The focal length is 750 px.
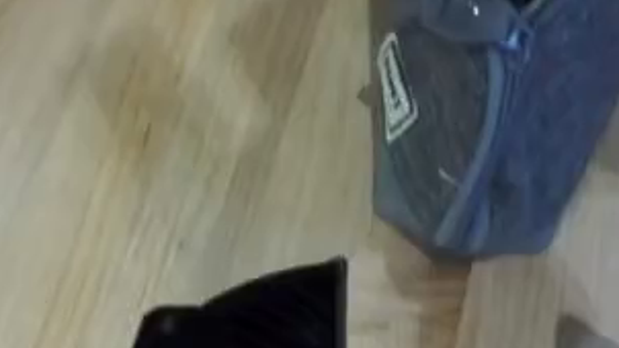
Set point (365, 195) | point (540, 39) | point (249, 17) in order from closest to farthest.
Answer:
point (540, 39) < point (365, 195) < point (249, 17)

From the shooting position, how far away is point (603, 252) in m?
0.304

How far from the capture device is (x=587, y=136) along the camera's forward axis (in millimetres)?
290

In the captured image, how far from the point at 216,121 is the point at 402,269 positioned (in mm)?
102

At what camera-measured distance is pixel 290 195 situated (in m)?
0.312

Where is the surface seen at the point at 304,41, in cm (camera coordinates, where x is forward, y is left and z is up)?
(33.9, 0.2, 5.9)

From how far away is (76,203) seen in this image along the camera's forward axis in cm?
31.0

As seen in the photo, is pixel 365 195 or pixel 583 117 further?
pixel 365 195

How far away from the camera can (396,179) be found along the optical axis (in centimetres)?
29.0

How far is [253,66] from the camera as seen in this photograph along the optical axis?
334 millimetres

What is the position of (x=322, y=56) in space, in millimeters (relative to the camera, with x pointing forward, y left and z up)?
(336, -6, 52)

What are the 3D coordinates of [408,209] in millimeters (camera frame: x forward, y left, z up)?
(287, -39, -14)

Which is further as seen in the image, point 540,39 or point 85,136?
point 85,136

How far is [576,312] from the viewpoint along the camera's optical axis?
29.5 centimetres

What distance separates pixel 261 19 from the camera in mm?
343

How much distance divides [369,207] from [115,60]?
129 millimetres

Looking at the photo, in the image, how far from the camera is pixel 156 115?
0.325 m

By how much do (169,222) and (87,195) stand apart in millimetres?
36

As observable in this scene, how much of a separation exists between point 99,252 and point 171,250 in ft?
0.093

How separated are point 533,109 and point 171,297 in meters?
0.156

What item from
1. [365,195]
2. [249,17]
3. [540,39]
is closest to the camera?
[540,39]

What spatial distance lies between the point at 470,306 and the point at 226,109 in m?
0.133

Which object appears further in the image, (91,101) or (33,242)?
(91,101)
